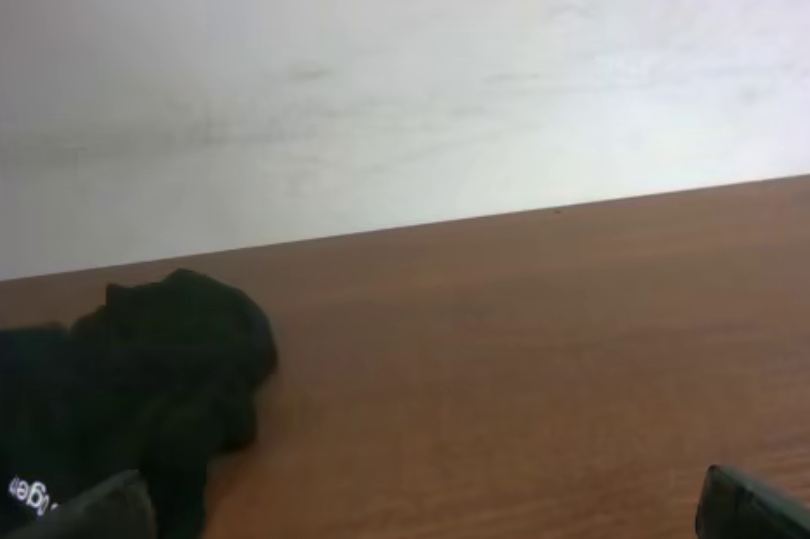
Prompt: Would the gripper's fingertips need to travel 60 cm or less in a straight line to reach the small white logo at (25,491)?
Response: Yes

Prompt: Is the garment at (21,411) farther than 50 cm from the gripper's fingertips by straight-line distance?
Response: No

